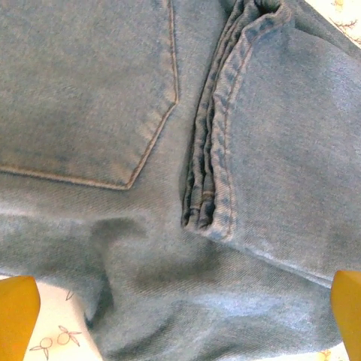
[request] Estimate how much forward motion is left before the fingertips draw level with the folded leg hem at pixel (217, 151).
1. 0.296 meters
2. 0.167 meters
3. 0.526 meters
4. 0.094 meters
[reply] 4
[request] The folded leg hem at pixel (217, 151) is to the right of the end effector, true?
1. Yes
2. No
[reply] 1
